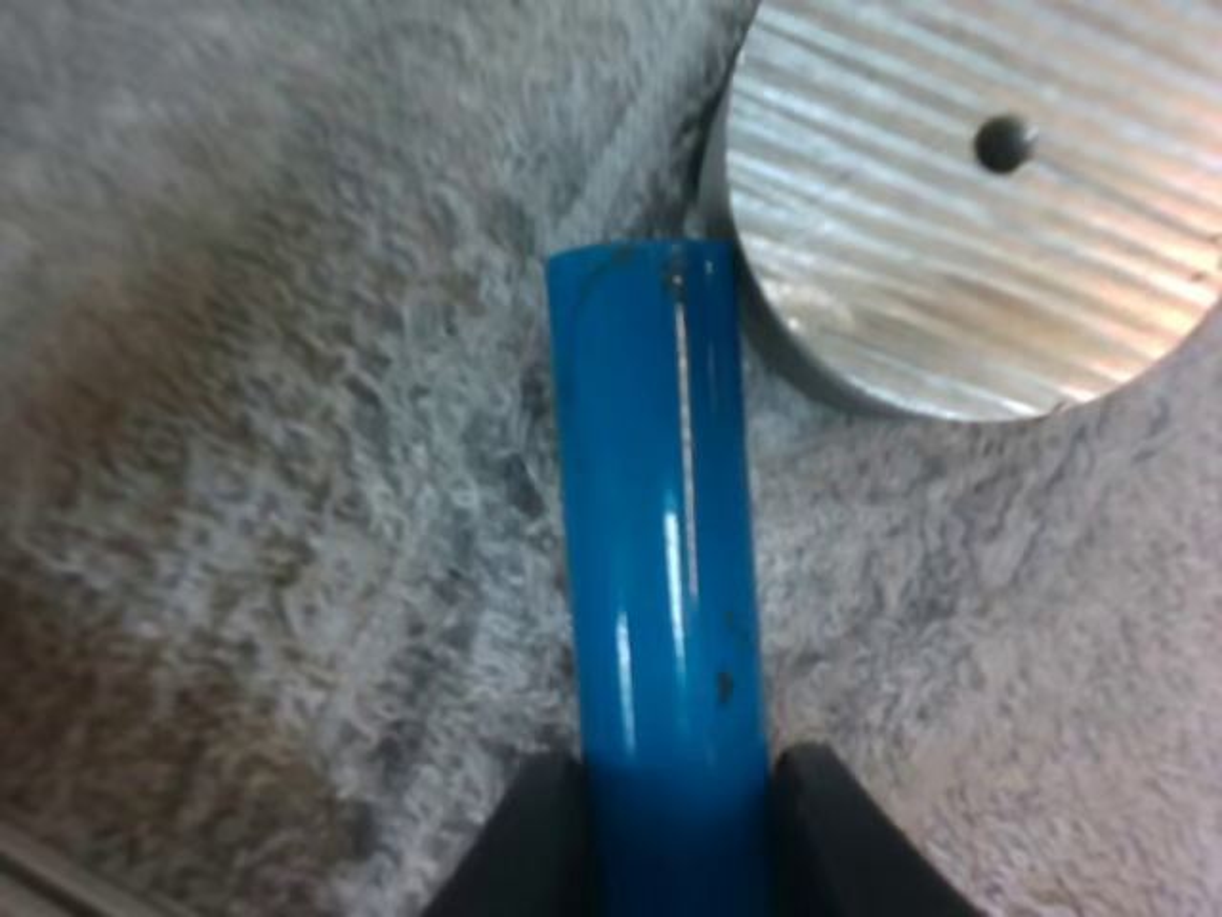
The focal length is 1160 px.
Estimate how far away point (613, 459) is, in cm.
9.0
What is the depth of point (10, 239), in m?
0.128
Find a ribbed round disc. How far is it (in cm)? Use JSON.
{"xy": [974, 186], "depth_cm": 10.5}
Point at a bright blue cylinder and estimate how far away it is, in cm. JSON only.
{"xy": [646, 373], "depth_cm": 8.9}
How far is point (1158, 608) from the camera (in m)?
0.138
